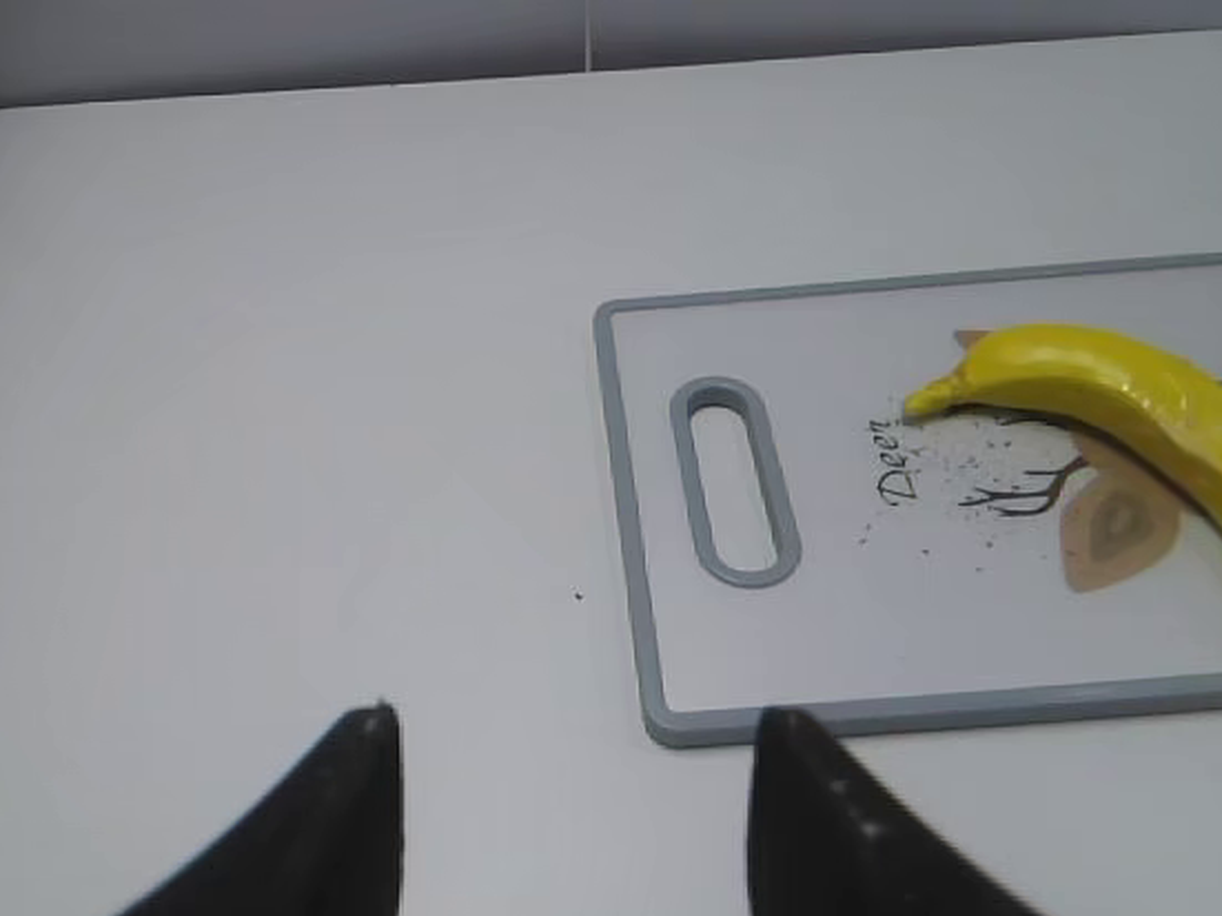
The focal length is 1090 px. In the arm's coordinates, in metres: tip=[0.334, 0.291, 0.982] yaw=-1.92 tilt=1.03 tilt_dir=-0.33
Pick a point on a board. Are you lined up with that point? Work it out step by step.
Board: at (965, 571)
Spot straight below the gripper: below the picture
Gap right in the picture ~ 0.137 m
Gap up in the picture ~ 0.180 m
Picture right, in the arm's axes = (cos(yaw), sin(yaw)) = (cos(-1.92), sin(-1.92)) = (-0.342, -0.940)
Picture up, in the arm's axes = (-sin(yaw), cos(yaw)) = (0.940, -0.342)
Move = gap right * picture right + gap up * picture up = 0.137 * (-0.342, -0.940) + 0.180 * (0.940, -0.342) = (0.122, -0.190) m
Goal = tip + move = (0.334, 0.291) + (0.122, -0.190) = (0.456, 0.101) m
Length of the move = sqrt(0.122**2 + (-0.190)**2) = 0.226 m
Lined up (within 0.02 m)? 0.226 >= 0.02, so no
